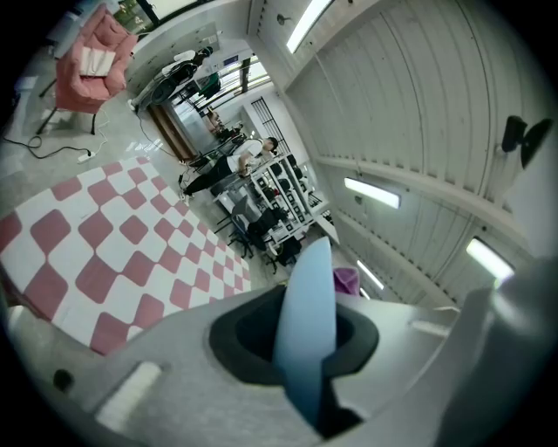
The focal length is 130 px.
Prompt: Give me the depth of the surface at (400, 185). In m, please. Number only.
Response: 1.63

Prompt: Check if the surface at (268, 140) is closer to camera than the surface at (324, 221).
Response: Yes

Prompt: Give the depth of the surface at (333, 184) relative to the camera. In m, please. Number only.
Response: 3.69

